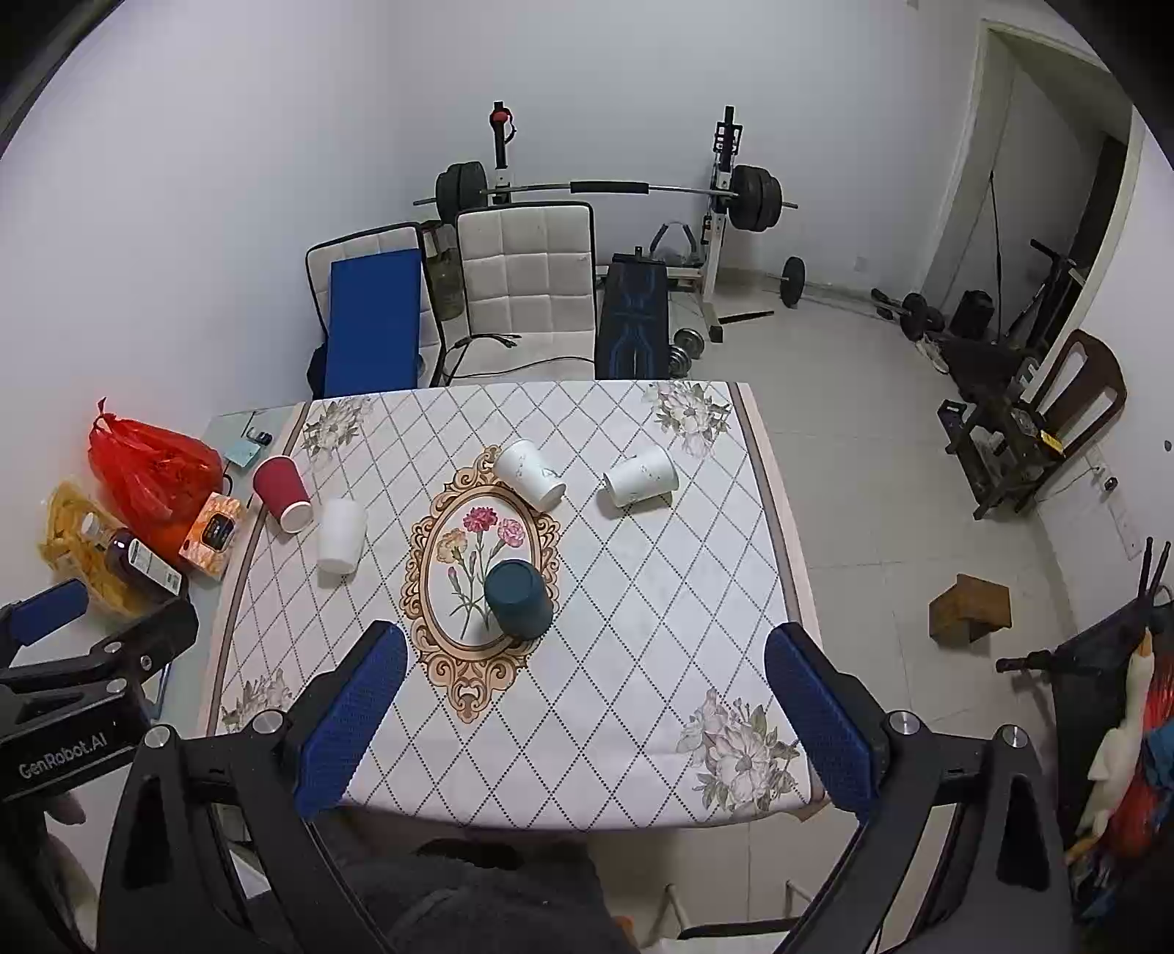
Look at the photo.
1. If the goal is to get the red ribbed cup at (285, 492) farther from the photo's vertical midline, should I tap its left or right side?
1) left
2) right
2
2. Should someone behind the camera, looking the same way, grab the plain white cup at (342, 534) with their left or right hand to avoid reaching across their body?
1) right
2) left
2
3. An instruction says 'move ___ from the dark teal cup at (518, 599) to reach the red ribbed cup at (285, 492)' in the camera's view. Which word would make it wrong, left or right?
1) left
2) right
2
